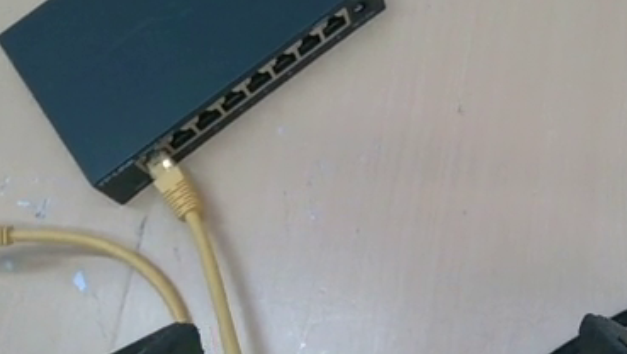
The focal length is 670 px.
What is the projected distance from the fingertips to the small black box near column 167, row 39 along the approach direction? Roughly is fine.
That'd be 7 inches.
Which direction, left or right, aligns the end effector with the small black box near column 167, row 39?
Left, judging by the image.
